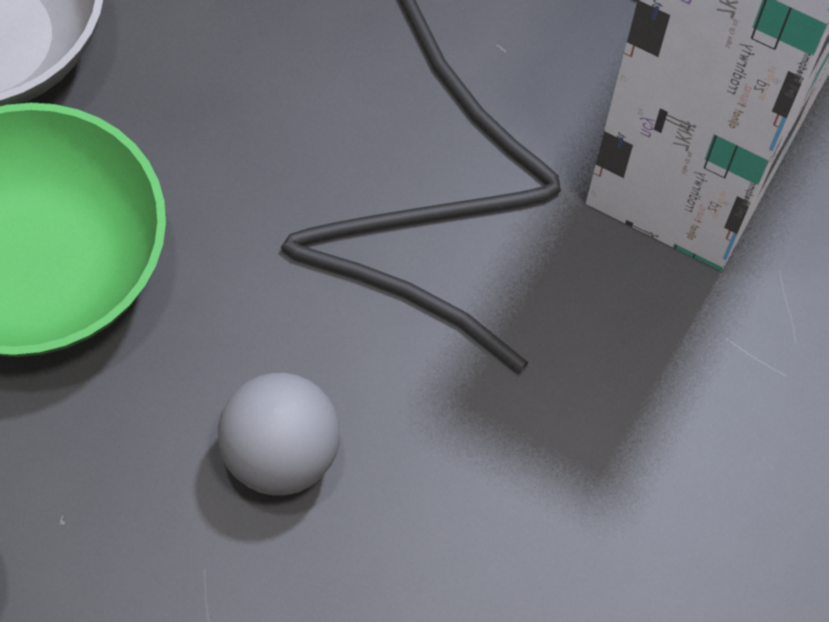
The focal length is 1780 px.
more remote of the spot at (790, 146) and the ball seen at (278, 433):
The spot at (790, 146).
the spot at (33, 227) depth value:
67.4 cm.
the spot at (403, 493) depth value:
63.8 cm.
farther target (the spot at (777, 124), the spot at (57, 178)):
The spot at (57, 178).
